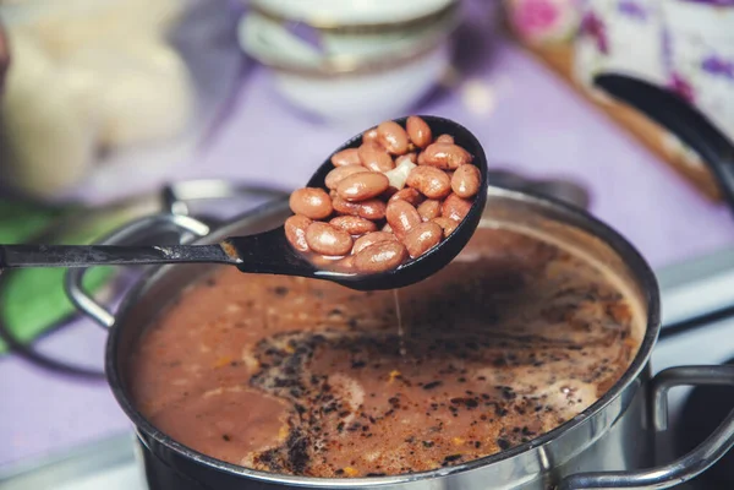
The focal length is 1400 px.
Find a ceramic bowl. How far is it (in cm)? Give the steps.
Position in the image: (350, 66)
Opposite edges: (242, 47), (445, 69)
Apparent size = sqrt((445 - 242)^2 + (69 - 47)^2) = 204 px
Actual size: about 11.3 cm
Depth = focal length * actual size / apparent size = 1400 * 11.3 / 204 = 77.5 cm
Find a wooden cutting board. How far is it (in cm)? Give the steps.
Position in the image: (630, 121)
Opposite edges: (505, 26), (721, 197)
Apparent size = sqrt((721 - 505)^2 + (197 - 26)^2) = 275 px
Actual size: about 15.1 cm
Depth = focal length * actual size / apparent size = 1400 * 15.1 / 275 = 76.9 cm
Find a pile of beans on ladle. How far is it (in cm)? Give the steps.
Position in the image: (385, 200)
Opposite edges: (295, 246), (471, 156)
Apparent size = sqrt((471 - 295)^2 + (246 - 156)^2) = 198 px
Actual size: about 7.1 cm
Depth = focal length * actual size / apparent size = 1400 * 7.1 / 198 = 50.2 cm
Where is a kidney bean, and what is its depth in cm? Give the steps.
Position in the image: (381, 257)
Opposite edges: (355, 265), (406, 250)
Apparent size = sqrt((406 - 355)^2 + (265 - 250)^2) = 53 px
Actual size: about 1.8 cm
Depth = focal length * actual size / apparent size = 1400 * 1.8 / 53 = 47.5 cm
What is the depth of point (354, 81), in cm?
76.1
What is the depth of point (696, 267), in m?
0.657
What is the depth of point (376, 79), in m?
0.762
